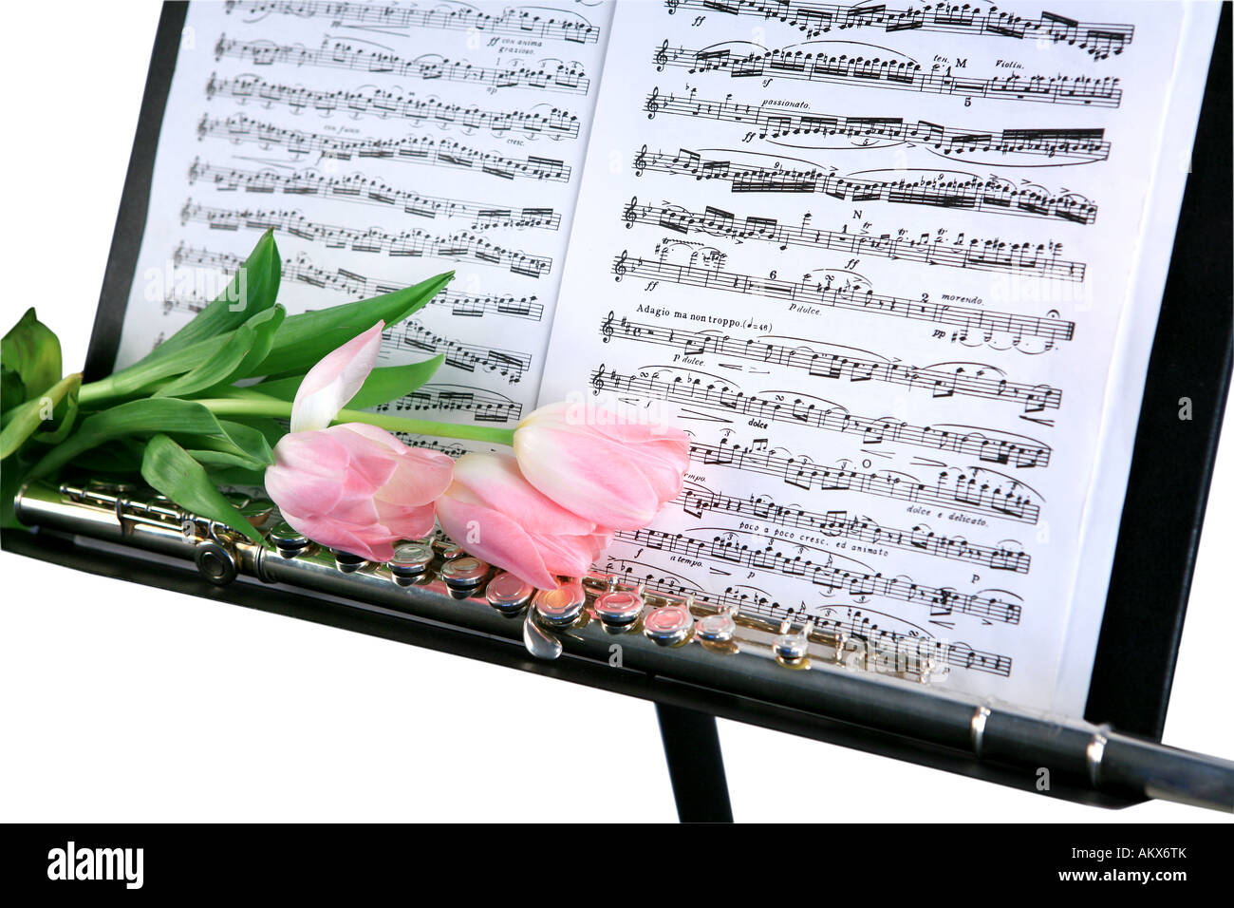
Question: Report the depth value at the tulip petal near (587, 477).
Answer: The distance from the camera to the tulip petal near (587, 477) is 42.7 cm.

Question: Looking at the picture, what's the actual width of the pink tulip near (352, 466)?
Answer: In reality, the pink tulip near (352, 466) is 5.9 cm wide.

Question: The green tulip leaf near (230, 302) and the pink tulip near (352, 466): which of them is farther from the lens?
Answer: In this photo, of the green tulip leaf near (230, 302) and the pink tulip near (352, 466), the more distant one is the green tulip leaf.

